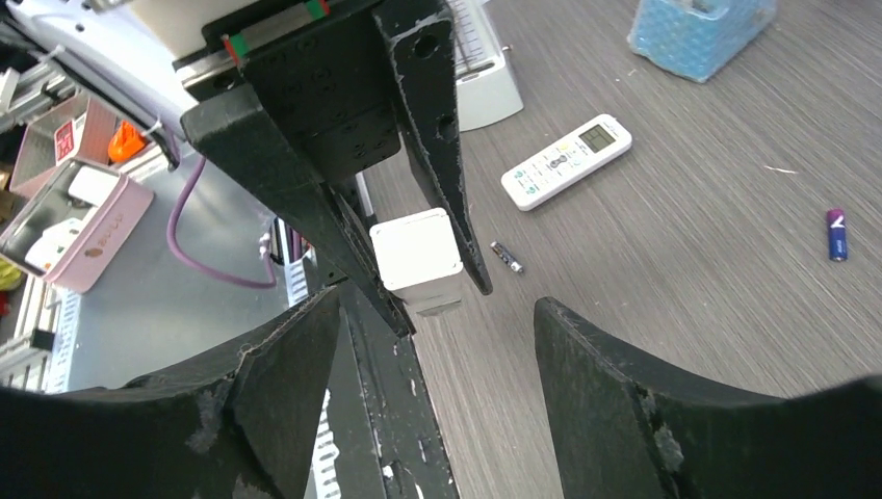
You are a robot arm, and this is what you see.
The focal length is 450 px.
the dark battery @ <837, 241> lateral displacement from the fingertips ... Right: 0.31 meters.
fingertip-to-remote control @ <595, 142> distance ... 0.36 meters.
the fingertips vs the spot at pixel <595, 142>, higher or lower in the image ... Lower.
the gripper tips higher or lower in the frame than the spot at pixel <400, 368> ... Higher.
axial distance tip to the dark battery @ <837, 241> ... 0.15 meters.
